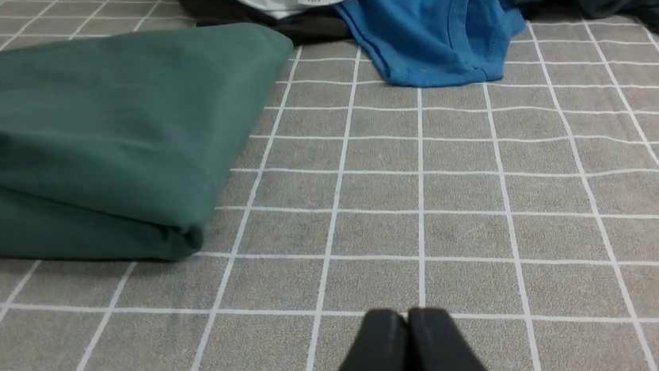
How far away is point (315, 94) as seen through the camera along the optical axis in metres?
0.522

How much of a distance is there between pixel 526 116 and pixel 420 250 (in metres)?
0.160

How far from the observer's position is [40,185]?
1.178 feet

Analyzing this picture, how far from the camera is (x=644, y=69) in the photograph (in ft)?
1.733

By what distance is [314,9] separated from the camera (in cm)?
58.9

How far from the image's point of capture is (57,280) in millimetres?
367

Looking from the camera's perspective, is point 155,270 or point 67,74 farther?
point 67,74

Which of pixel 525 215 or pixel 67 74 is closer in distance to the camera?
pixel 525 215

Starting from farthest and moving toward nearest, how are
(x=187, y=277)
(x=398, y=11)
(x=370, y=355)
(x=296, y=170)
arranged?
1. (x=398, y=11)
2. (x=296, y=170)
3. (x=187, y=277)
4. (x=370, y=355)

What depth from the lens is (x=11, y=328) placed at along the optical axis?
1.122 feet

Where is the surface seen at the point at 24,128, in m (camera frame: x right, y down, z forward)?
(-0.155, -0.029, 0.381)

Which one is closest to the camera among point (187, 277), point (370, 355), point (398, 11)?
point (370, 355)

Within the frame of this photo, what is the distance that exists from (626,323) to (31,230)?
28.7 centimetres

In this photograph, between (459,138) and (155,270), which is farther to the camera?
(459,138)

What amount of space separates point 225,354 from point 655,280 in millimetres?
207

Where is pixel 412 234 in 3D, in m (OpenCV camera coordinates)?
(0.044, 0.026, 0.382)

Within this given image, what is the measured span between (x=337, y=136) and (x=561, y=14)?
0.275 meters

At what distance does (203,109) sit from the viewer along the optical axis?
415 millimetres

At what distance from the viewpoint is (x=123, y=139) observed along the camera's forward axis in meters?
0.380

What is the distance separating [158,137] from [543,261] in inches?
8.22

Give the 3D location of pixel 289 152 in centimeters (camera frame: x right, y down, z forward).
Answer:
(-2.5, -2.1, 45.7)

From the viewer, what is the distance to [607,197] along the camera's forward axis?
39.8cm

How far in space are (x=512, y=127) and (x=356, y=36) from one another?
0.173m
